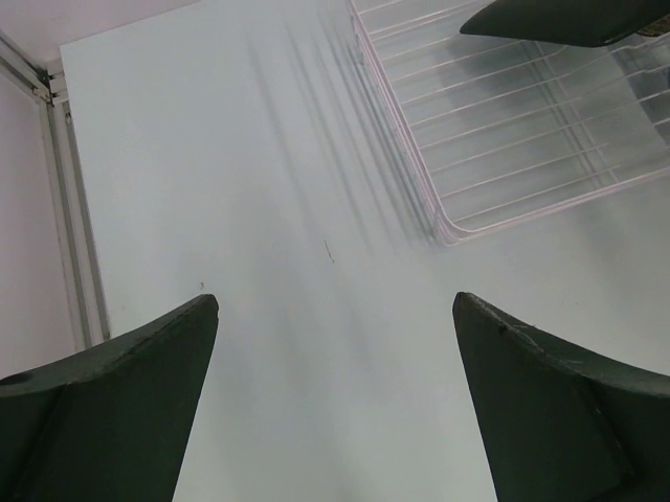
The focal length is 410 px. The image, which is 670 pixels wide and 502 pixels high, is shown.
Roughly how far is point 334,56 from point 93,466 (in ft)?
1.67

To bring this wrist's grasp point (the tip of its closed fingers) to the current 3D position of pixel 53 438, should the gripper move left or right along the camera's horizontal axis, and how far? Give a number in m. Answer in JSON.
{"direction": "left", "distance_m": 0.045}

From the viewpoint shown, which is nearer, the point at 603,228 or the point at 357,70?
the point at 603,228

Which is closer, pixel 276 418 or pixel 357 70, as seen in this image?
pixel 276 418

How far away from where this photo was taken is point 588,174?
444 millimetres

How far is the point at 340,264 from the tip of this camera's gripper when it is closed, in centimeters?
28.5

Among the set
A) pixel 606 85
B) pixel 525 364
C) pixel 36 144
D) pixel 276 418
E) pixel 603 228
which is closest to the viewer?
pixel 525 364

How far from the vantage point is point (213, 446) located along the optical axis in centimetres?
39.6

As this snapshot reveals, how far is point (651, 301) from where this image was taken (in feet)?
1.34

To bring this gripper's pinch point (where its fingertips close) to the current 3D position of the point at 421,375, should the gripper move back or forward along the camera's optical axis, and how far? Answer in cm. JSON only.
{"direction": "forward", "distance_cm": 25.2}

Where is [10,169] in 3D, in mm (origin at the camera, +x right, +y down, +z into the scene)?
(-375, -97, 463)

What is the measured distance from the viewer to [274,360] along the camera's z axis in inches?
16.24

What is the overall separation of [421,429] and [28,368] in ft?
1.26

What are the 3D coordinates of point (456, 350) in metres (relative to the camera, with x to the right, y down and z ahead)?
(0.118, 0.096, 0.406)

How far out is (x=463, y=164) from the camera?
455 mm

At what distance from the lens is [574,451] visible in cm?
7.1

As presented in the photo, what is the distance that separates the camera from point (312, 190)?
1.499 ft

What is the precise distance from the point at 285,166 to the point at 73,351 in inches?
12.20

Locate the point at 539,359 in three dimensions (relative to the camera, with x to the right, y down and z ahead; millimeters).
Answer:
(42, 22, 84)

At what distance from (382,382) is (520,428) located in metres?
0.32

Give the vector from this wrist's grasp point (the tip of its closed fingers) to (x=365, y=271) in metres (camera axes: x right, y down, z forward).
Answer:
(0.031, 0.000, 0.281)

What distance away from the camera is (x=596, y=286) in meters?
0.41

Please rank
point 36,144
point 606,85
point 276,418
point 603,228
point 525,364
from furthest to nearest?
point 36,144 → point 606,85 → point 603,228 → point 276,418 → point 525,364

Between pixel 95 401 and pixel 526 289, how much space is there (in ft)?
1.36

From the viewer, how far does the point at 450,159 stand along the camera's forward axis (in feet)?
1.50

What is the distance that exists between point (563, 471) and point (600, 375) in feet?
0.07

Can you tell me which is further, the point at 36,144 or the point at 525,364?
the point at 36,144
